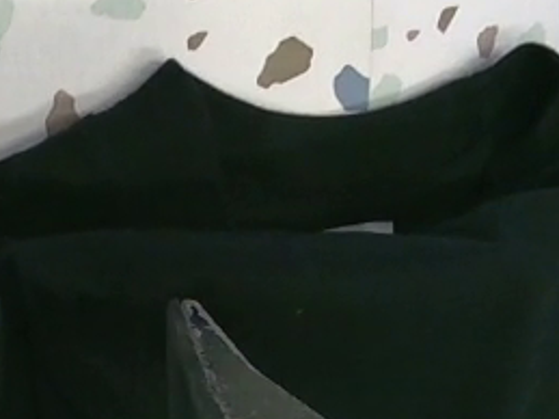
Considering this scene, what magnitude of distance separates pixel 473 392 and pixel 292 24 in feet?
0.385

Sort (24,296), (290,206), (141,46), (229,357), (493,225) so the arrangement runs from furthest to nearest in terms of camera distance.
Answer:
(493,225)
(290,206)
(141,46)
(24,296)
(229,357)

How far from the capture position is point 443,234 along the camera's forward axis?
0.254m

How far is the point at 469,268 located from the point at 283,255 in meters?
0.062

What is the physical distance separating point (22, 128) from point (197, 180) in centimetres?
4.5

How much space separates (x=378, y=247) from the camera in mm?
228

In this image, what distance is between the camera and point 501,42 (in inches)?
11.08

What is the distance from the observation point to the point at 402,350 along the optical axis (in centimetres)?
23.7

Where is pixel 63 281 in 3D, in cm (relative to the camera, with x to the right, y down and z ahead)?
(-4.6, 1.6, 17.6)

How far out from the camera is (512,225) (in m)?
0.262

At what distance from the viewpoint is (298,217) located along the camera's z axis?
23.3 cm

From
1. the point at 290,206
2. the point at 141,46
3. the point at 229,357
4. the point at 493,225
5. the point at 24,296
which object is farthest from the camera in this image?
the point at 493,225

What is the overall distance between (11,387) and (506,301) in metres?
0.145

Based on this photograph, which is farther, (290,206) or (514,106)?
(514,106)

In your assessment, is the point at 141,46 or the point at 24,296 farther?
the point at 141,46

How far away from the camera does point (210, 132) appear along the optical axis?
0.206 metres

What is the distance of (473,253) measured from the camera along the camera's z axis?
247 mm

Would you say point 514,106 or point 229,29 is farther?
point 514,106

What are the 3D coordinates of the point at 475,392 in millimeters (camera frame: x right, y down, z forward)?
(55, 52, 257)

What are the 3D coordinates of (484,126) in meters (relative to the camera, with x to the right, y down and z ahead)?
(0.061, -0.026, 0.270)

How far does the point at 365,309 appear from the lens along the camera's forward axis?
0.226 metres
